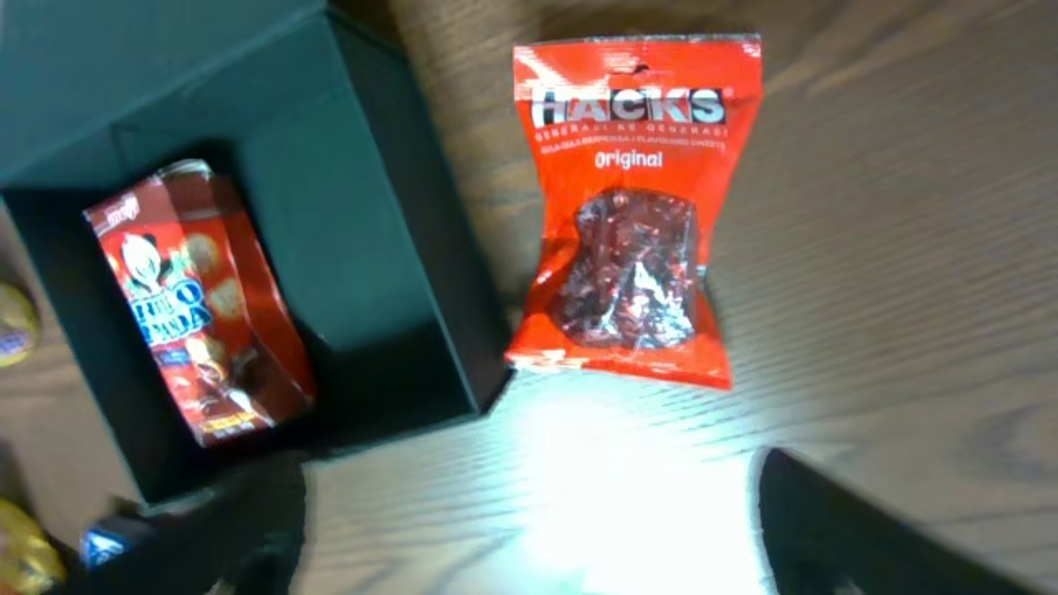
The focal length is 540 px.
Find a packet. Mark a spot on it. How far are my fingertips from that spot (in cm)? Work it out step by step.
Where the fingertips would meet: at (522, 492), depth ≈ 9.5 cm
Packet: at (637, 104), depth ≈ 24.2 cm
Ahead = object depth - fingertip depth = 24.2 - 9.5 = 14.7 cm
Right of the fingertips ≈ 5.1 cm
Down from the fingertips ≈ -12.1 cm
Total distance = sqrt(ahead^2 + right^2 + down^2) = sqrt(14.7^2 + 5.1^2 + (-12.1)^2) = 19.7 cm
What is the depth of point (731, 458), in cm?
29.2
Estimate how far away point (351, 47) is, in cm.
22.2
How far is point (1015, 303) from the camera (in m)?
0.25
